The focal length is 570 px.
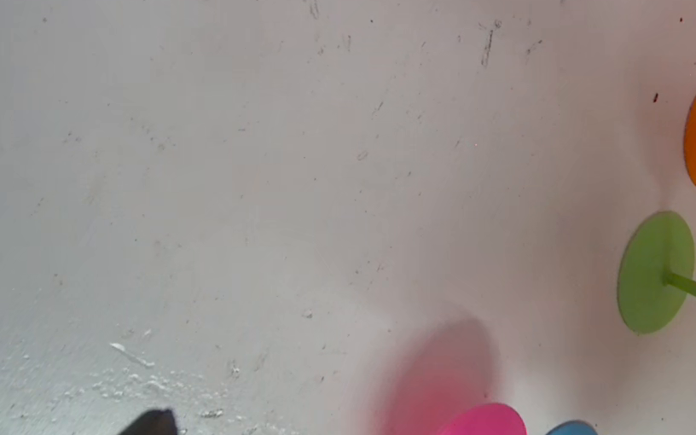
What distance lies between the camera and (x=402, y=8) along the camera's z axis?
0.236m

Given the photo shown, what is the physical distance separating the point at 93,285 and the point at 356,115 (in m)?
0.108

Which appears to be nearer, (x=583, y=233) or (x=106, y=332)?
(x=106, y=332)

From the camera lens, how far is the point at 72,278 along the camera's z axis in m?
0.217

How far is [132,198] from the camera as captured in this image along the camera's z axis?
0.217 meters

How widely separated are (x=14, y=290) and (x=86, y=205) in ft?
0.103

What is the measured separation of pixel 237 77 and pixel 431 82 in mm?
84

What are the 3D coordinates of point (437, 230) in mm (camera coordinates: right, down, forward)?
(44, 5, 272)

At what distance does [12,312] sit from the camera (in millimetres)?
213

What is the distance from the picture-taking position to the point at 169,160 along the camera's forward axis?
218mm

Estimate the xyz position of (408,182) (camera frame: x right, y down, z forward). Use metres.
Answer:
(0.029, -0.015, 0.259)

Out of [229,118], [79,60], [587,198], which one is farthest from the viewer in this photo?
[587,198]

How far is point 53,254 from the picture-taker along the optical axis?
0.212 m

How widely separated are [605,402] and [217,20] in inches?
12.13

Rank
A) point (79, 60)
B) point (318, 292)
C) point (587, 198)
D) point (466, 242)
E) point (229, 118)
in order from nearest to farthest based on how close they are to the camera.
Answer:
point (79, 60), point (229, 118), point (318, 292), point (466, 242), point (587, 198)

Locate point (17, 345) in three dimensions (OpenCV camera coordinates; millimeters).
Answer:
(-103, 36, 216)

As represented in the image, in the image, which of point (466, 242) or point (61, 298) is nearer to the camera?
point (61, 298)

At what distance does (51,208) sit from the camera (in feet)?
0.683

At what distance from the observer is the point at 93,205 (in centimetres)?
21.3

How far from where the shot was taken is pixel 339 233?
25.2 centimetres

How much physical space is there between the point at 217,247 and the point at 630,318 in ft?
0.840

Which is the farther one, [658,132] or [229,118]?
[658,132]

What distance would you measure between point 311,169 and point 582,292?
0.598 ft
